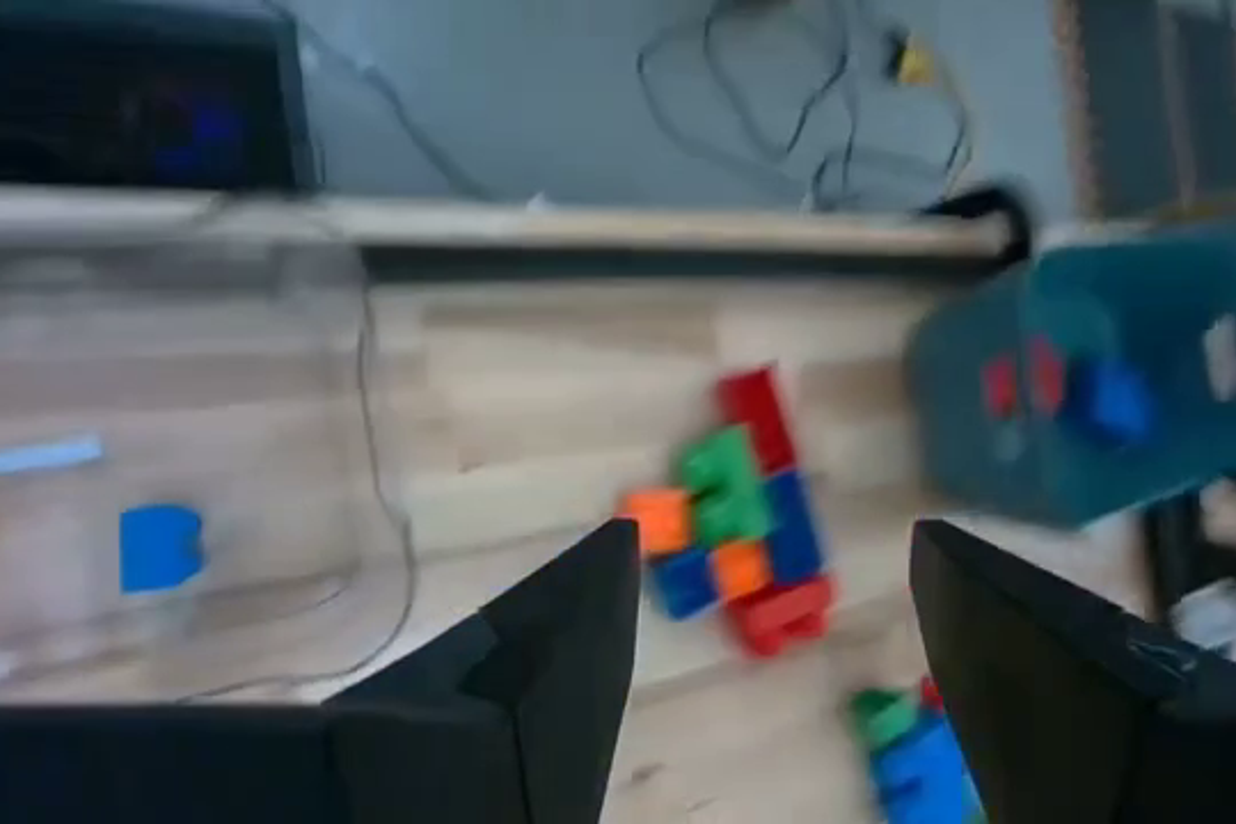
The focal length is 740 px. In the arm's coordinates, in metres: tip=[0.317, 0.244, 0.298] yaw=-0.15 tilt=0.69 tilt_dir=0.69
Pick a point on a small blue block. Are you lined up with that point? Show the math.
Small blue block: at (161, 550)
Going straight down, the gripper lands at: (440, 534)
Gap right in the picture ≈ -0.111 m
Gap up in the picture ≈ -0.006 m
Picture right, in the arm's axes = (cos(yaw), sin(yaw)) = (cos(-0.15), sin(-0.15)) = (0.989, -0.149)
Picture up, in the arm's axes = (-sin(yaw), cos(yaw)) = (0.149, 0.989)
Move = gap right * picture right + gap up * picture up = -0.111 * (0.989, -0.149) + (-0.006) * (0.149, 0.989) = (-0.111, 0.011) m
Target = tip + move = (0.317, 0.244) + (-0.111, 0.011) = (0.206, 0.255) m
Distance to move = sqrt((-0.111)^2 + 0.011^2) = 0.112 m
Lined up (within 0.02 m)? 0.112 >= 0.02, so no
